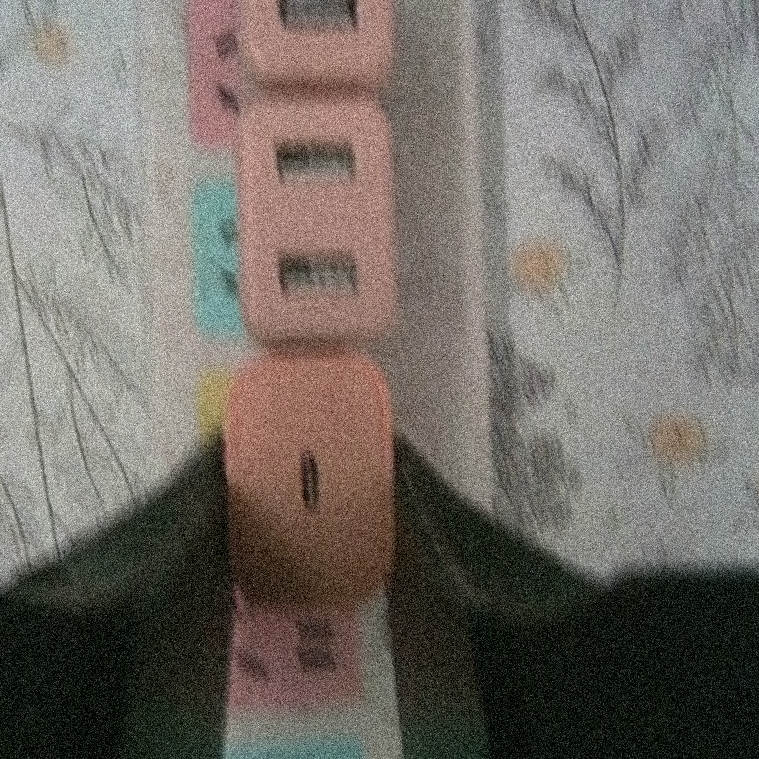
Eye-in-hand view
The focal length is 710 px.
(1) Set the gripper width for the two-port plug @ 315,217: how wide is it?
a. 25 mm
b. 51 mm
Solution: a
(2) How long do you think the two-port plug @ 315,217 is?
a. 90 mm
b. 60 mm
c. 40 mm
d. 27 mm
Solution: c
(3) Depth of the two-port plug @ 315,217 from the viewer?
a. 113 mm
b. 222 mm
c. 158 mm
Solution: a
